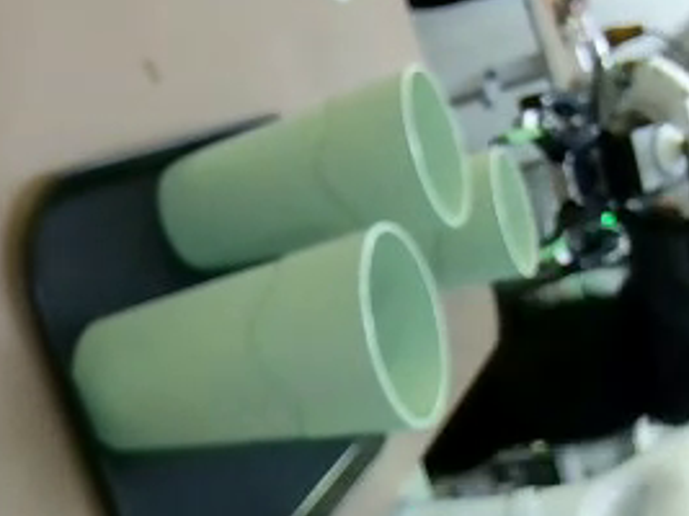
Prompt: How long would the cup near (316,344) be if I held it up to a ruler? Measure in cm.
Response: Approximately 16.9 centimeters.

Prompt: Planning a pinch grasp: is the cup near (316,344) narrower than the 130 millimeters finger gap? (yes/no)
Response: Yes.

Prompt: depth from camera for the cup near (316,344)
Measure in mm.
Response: Approximately 367 millimeters.

